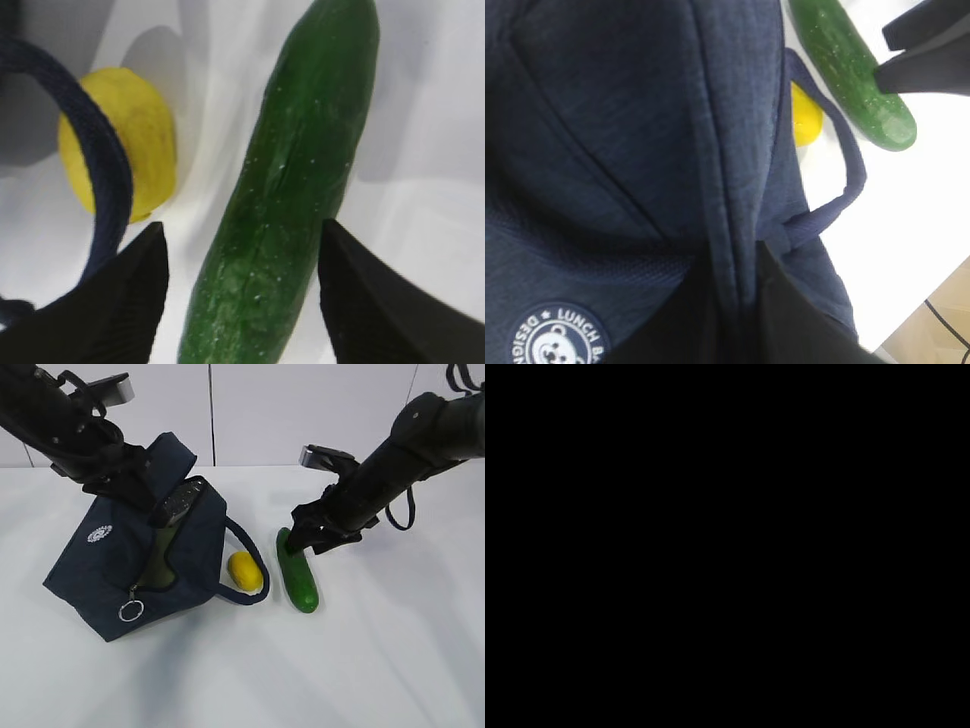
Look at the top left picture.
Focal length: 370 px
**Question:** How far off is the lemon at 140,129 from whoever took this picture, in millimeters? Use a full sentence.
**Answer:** The estimated depth of the lemon at 140,129 from the camera is 186 millimeters.

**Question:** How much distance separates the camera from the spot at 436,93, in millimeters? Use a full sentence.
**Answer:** The distance from the camera to the spot at 436,93 is 157 millimeters.

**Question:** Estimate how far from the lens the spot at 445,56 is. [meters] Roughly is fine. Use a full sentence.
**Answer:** Relative to the camera, the spot at 445,56 sits at a depth of 0.16 meters.

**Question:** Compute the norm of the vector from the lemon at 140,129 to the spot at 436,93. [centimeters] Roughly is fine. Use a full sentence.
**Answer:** The segment joining the lemon at 140,129 and the spot at 436,93 has a length of 14 centimeters.

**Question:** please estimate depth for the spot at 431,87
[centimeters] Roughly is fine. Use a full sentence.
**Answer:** The range from the camera to the spot at 431,87 is 16 centimeters.

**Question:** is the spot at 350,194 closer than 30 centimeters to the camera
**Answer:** yes

